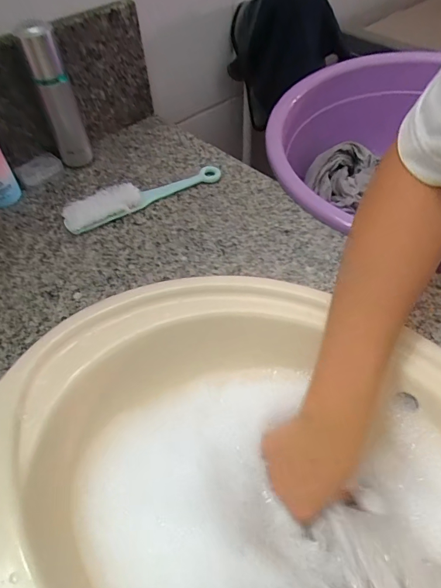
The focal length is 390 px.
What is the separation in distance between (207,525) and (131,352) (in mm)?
163

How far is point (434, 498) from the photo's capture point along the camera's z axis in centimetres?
33.4

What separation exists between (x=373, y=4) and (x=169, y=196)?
33.99 inches

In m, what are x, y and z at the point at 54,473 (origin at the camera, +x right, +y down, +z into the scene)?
(-0.133, 0.143, 0.313)

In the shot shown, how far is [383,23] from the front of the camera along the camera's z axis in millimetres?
802

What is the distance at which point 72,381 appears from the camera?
1.150 feet

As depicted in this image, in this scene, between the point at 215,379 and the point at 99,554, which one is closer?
the point at 99,554

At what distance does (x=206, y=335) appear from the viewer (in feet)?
1.277

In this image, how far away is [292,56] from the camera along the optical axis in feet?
2.428

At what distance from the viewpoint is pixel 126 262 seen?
0.443 metres

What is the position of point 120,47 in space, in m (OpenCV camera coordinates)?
(-0.137, -0.339, 0.537)

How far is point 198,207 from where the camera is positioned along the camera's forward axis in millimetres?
496

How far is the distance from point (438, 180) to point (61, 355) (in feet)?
1.110

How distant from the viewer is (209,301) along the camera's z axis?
39.3cm

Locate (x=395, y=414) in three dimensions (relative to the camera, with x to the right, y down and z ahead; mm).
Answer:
(163, 112, 365)

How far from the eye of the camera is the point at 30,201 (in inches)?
20.22

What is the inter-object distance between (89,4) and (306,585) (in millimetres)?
1072

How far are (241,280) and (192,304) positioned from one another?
2.26 inches

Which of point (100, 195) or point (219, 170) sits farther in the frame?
point (219, 170)

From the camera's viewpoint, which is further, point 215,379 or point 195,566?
point 215,379

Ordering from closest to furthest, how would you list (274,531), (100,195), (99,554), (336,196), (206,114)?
(99,554), (274,531), (100,195), (336,196), (206,114)

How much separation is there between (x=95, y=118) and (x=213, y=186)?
0.692 ft

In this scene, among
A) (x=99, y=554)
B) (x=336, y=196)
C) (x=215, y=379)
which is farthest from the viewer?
(x=336, y=196)
